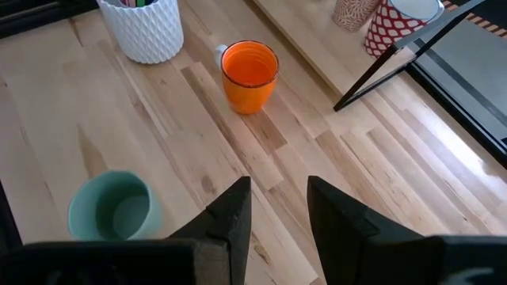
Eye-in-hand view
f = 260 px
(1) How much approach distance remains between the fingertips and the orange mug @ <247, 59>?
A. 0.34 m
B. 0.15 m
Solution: A
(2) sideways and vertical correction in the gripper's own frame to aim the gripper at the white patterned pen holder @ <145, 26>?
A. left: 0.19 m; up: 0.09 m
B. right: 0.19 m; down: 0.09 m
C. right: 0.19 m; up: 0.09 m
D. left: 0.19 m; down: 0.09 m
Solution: A
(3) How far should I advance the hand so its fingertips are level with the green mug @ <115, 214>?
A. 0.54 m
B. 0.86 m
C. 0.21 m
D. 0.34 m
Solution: C
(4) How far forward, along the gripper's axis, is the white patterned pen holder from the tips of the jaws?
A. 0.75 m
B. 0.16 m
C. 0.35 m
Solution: C
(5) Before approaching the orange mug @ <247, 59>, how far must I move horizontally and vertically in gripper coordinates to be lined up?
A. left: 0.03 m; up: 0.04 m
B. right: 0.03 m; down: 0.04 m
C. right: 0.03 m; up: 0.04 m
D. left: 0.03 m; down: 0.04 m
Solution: A
